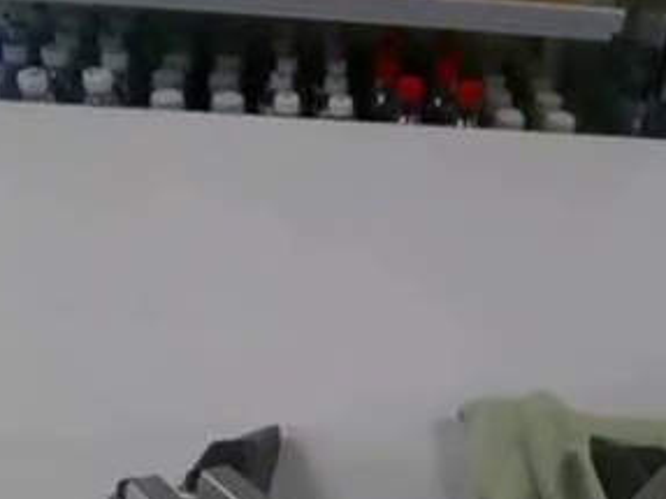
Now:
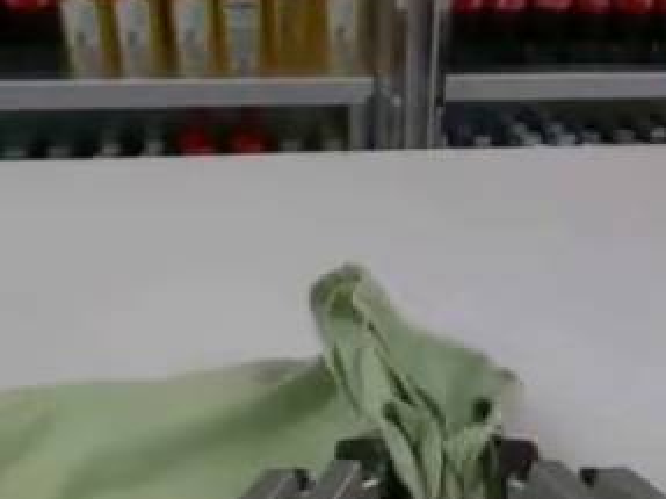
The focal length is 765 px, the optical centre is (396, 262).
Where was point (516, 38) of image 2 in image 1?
out of view
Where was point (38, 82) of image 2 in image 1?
out of view
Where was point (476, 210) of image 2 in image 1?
out of view
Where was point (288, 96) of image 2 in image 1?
[525, 24]
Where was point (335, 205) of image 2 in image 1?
out of view
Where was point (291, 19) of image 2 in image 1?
out of view
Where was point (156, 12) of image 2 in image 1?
out of view
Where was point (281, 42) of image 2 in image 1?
out of view
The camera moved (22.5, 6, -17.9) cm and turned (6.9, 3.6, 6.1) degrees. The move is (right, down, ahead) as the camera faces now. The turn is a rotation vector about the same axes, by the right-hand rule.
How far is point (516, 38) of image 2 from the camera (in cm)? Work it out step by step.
Same point in image 1: out of view, so can't triangulate
Depth by eye: about 118.3 cm
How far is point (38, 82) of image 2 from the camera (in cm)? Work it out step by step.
Same point in image 1: out of view, so can't triangulate
Depth by eye: about 102.0 cm
